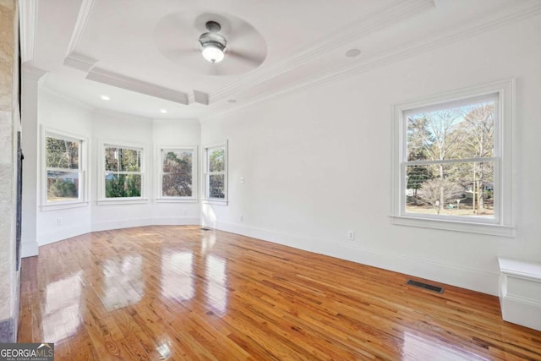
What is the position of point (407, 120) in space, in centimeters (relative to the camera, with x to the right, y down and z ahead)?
(177, -78, 315)

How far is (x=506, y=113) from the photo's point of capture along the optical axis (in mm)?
2428

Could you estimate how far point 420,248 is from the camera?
295 centimetres

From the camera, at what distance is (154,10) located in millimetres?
2596

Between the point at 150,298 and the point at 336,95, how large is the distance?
3.57 m

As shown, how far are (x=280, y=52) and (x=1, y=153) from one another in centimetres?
307

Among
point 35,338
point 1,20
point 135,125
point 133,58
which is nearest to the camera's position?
point 1,20

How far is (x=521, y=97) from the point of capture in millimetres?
2365

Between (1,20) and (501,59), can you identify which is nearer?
(1,20)

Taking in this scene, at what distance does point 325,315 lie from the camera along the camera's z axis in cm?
211

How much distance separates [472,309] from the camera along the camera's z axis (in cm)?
222

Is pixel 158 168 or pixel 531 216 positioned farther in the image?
pixel 158 168

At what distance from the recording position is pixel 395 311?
2176mm

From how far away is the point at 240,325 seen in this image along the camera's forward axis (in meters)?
1.96

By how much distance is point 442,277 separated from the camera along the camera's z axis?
2.78 meters

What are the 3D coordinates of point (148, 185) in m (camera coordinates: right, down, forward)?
(-3.21, 0.13, 6.37)

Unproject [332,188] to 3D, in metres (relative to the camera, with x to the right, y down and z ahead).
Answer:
(0.96, 0.13, 3.76)

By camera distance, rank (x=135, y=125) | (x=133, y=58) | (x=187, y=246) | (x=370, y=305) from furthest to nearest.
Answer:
(x=135, y=125) > (x=187, y=246) > (x=133, y=58) > (x=370, y=305)

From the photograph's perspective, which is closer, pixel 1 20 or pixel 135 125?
pixel 1 20

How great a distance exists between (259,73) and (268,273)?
10.1 ft

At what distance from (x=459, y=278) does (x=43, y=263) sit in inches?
209

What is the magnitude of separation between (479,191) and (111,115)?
275 inches

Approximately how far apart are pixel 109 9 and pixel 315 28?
2.25m
